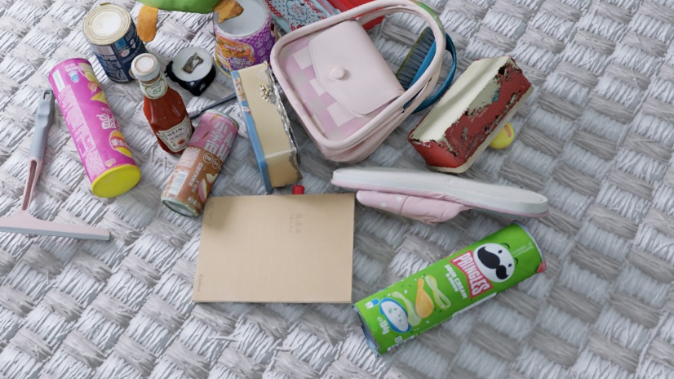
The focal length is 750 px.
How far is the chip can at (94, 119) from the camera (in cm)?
108.7
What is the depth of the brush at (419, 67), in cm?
107.3
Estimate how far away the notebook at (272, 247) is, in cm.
98.8
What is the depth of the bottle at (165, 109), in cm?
101.0
